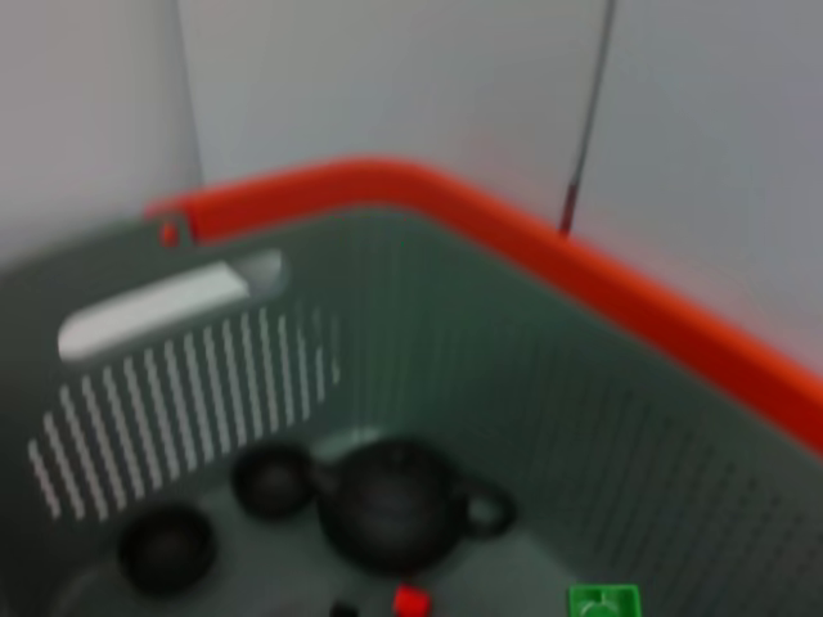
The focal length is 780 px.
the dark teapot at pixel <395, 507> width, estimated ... 8.0 centimetres
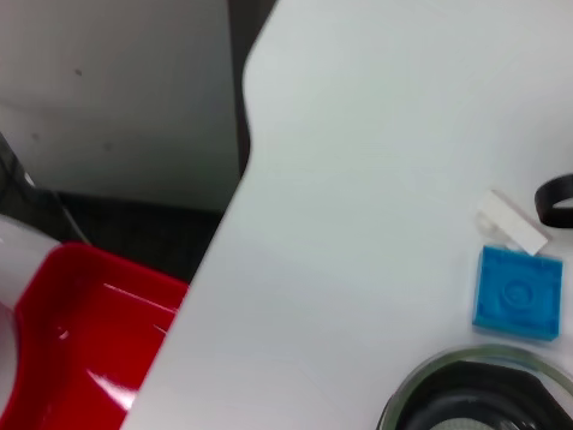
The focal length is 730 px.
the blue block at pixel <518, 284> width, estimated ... 3.3 centimetres
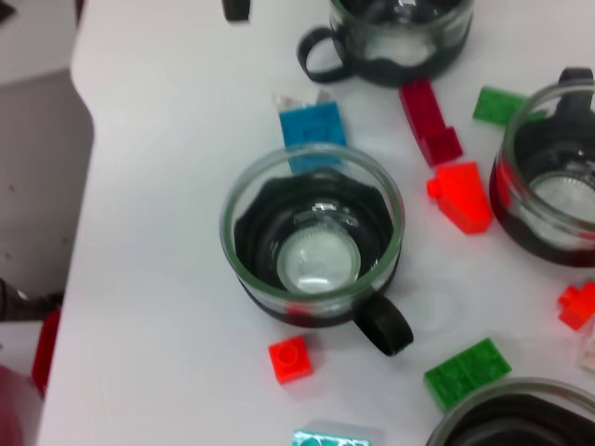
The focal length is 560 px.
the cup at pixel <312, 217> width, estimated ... 7.3 centimetres
